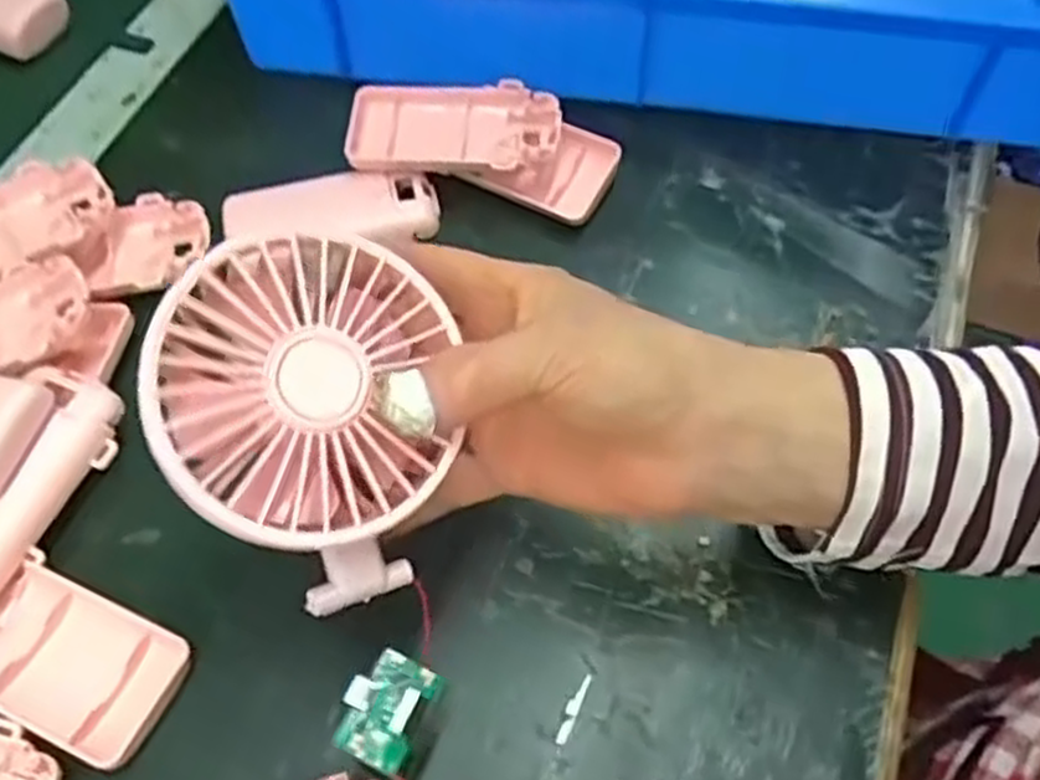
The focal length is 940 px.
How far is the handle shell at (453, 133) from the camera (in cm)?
43.2
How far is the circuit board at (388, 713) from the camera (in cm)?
27.3
